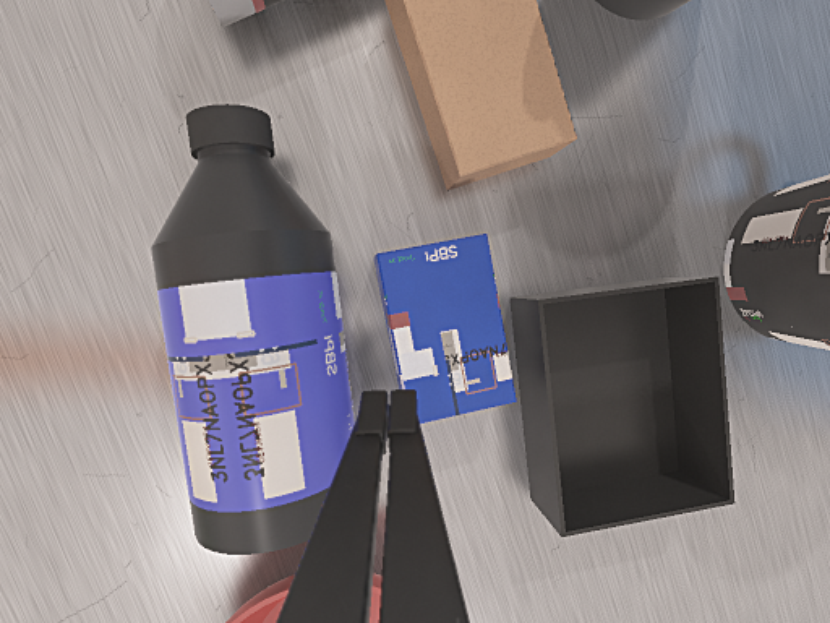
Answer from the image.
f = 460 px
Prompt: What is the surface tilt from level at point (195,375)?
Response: 30 deg.

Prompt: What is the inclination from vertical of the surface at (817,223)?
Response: 4 deg.

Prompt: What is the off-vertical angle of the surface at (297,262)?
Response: 49 deg.

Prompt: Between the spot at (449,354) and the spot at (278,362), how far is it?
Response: 7.1 cm.

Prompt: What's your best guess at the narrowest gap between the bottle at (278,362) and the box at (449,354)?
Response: 1.7 cm.

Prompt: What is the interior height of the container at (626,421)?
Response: 3.4 cm.

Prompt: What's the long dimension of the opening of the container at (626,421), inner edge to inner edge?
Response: 9.9 cm.

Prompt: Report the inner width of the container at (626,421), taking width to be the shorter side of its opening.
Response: 7.9 cm.

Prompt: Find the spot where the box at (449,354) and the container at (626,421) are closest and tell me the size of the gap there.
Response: 1.2 cm.

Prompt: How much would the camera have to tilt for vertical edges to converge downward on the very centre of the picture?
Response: 8 deg.

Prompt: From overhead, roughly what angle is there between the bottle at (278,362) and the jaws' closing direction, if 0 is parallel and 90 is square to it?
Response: 86 deg.

